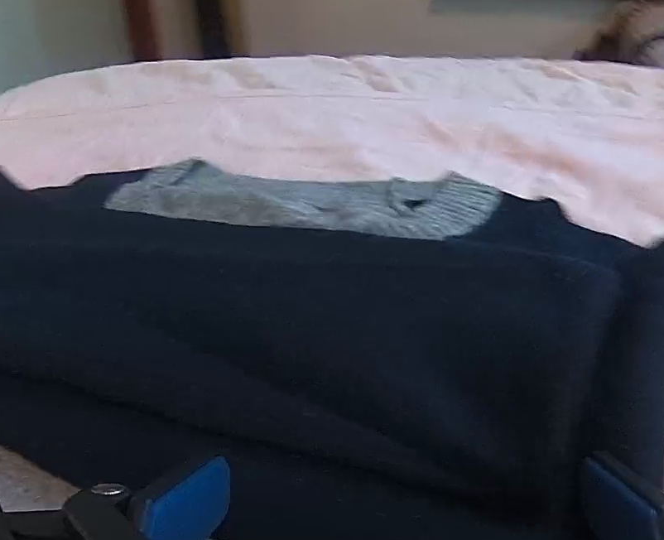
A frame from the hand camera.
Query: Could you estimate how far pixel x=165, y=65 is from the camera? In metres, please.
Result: 0.658 m
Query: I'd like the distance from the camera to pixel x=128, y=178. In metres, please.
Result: 0.370 m
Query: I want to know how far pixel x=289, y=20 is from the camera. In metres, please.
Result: 1.340 m
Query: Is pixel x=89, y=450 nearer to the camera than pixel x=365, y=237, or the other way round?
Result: pixel x=89, y=450
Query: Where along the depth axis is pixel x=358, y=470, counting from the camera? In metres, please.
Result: 0.154 m
